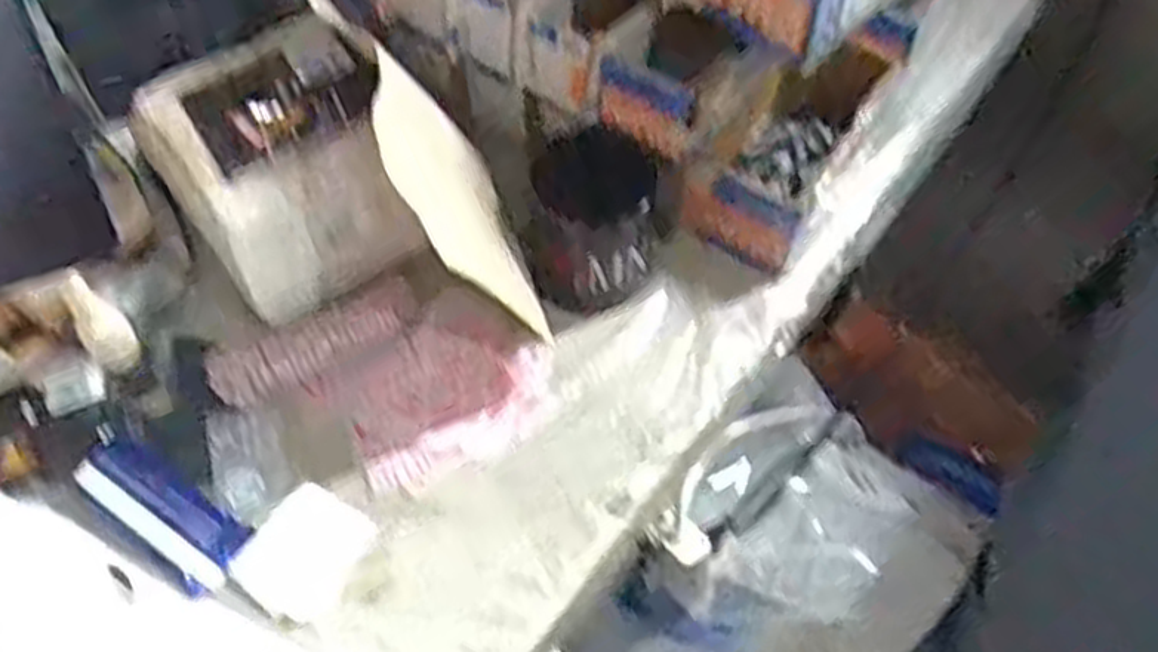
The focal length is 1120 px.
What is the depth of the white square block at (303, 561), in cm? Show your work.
Edge pixels: (352, 505), (264, 610)
True span: about 8.0 cm
Span in the image = sqrt((352 - 264)^2 + (610 - 505)^2) = 137 px
Depth = focal length * true span / span in the image = 1120 * 8.0 / 137 = 65.4 cm
